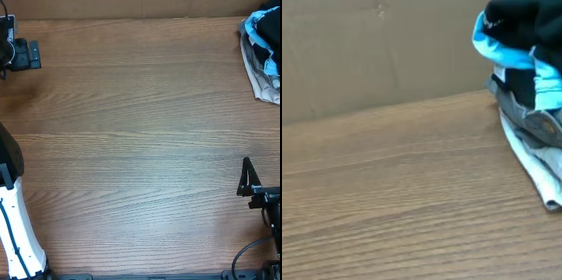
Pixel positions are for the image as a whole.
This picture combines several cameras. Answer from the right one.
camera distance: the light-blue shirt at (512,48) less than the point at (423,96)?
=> yes
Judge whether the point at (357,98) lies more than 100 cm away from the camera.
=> no
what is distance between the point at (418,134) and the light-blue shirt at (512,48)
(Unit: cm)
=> Around 18.1 cm.
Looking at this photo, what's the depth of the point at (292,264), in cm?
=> The depth is 38.3 cm.
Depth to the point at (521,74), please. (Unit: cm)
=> Around 42.0 cm.
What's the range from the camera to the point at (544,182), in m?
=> Approximately 0.388 m.
